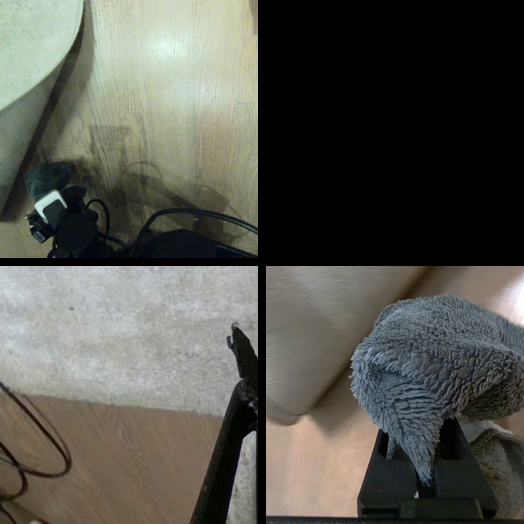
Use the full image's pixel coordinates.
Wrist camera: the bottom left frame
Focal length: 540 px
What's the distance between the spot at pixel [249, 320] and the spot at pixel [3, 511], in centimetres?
Around 80.0 cm

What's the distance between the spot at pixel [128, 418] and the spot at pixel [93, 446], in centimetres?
Around 11.6 cm

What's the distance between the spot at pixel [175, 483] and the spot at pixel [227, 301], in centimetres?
Around 32.1 cm

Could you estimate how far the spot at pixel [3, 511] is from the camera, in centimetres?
Around 110.9 cm

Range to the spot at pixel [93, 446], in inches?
Around 29.6 in

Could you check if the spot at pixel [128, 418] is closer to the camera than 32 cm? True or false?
False

